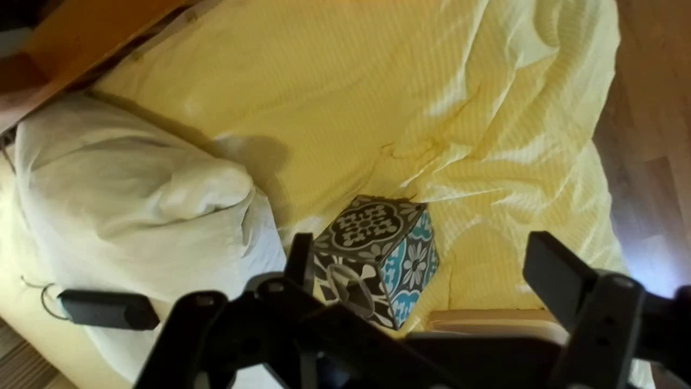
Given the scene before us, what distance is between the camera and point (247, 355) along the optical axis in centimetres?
10.8

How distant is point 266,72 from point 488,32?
10.58 inches

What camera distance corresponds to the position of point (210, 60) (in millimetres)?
527

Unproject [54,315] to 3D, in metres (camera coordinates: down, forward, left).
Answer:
(0.219, 0.734, 0.543)

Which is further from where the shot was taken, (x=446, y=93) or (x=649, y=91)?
(x=649, y=91)

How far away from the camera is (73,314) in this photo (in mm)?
589

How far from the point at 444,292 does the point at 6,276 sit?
0.77 meters

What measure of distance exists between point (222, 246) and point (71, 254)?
8.09 inches

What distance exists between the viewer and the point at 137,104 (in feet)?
1.95

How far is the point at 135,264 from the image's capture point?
0.49 meters

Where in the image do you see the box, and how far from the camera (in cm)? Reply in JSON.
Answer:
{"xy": [384, 253], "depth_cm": 44.9}

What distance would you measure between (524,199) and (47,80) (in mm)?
607

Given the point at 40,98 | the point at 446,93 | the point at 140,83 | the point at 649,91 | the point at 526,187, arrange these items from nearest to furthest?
the point at 446,93, the point at 526,187, the point at 40,98, the point at 140,83, the point at 649,91

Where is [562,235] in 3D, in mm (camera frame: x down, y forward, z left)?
(50, 508, -275)

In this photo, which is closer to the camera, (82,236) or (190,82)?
(82,236)

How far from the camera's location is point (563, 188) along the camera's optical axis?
503 mm

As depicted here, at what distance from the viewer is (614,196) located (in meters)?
1.27

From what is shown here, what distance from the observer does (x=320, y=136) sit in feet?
1.77
